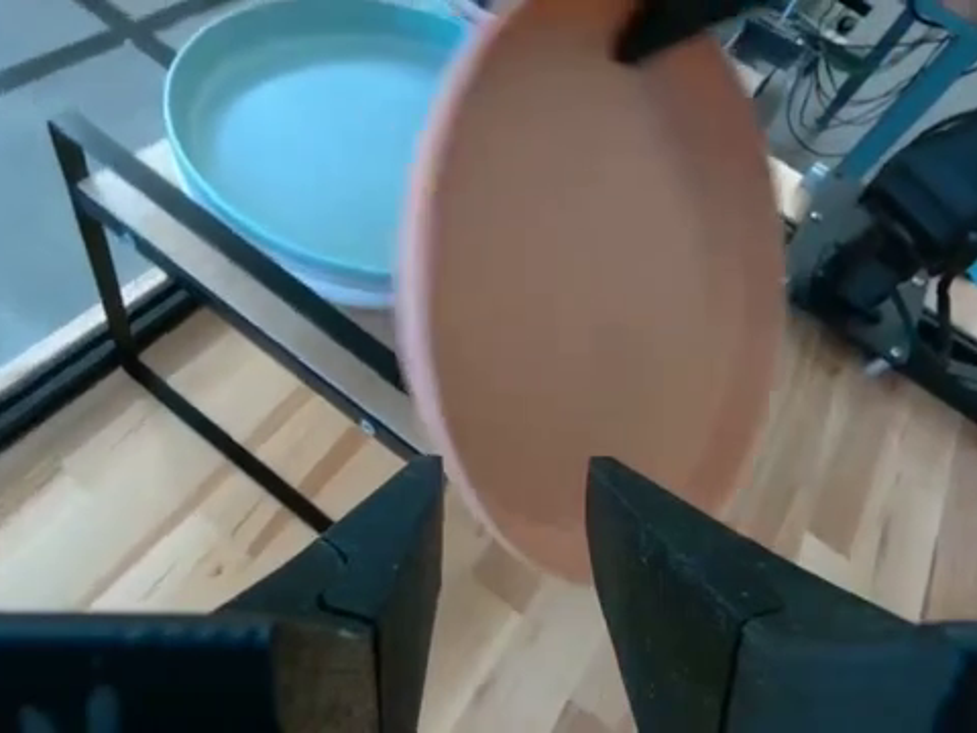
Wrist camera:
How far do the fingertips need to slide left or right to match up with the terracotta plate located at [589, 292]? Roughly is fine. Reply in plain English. About 3 cm right, I think.
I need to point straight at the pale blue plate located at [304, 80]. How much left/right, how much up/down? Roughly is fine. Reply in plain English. Shift 9 cm left and 8 cm up.
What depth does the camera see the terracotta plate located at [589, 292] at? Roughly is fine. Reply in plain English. About 21 cm.
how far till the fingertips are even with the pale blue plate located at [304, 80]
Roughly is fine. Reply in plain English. About 25 cm.
